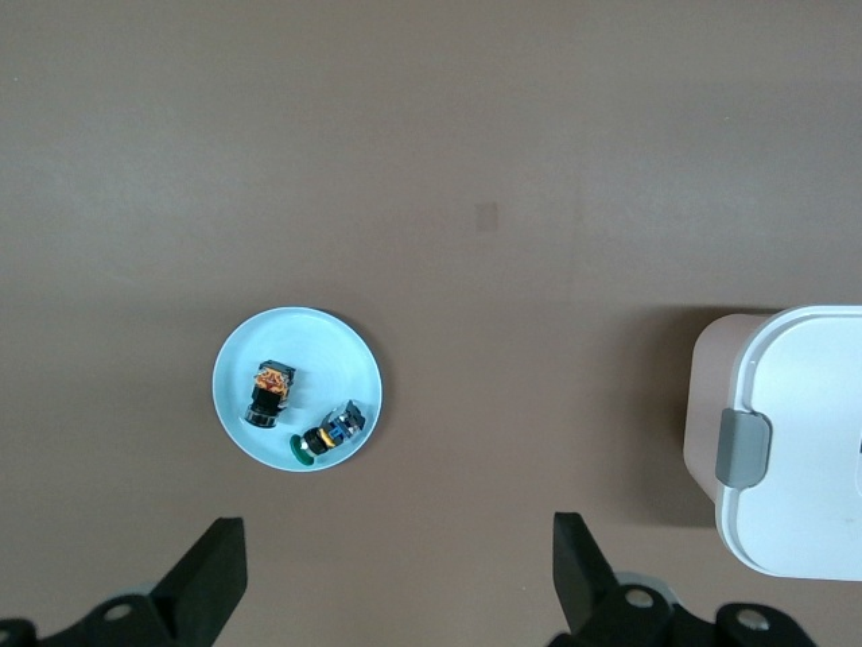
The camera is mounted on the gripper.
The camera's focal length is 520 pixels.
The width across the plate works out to 18.9 cm.
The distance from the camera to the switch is 55.2 cm.
